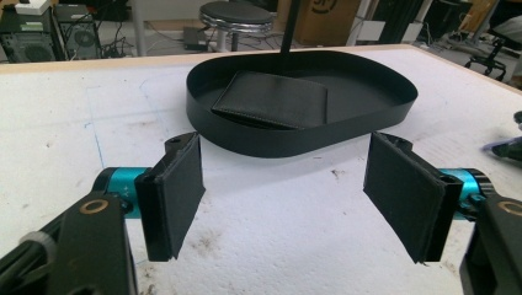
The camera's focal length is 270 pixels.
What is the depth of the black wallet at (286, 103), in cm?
29.1
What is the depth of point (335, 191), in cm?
21.9
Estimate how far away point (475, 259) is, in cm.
6.9
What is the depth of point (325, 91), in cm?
31.7
